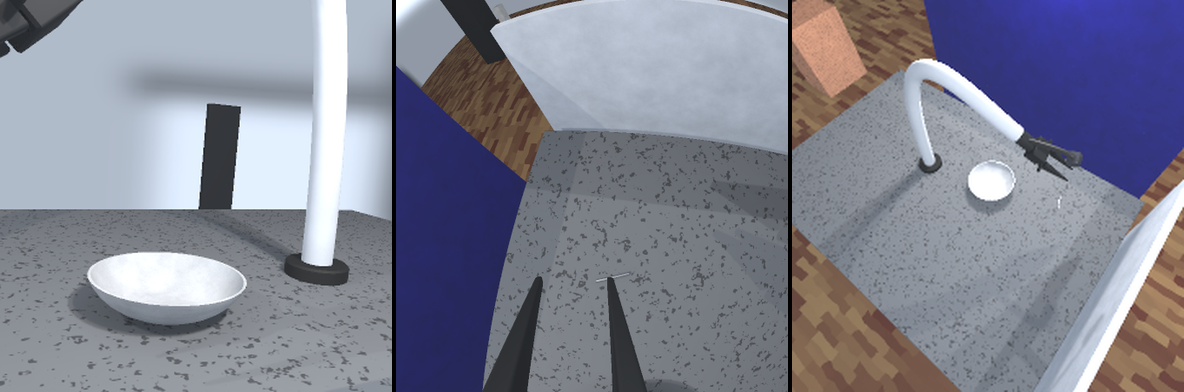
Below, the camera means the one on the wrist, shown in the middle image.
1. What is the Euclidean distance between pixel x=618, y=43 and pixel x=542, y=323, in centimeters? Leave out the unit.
40.8
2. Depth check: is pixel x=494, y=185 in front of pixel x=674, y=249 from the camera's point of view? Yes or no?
No.
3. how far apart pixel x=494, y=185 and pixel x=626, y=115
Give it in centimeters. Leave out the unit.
45.3
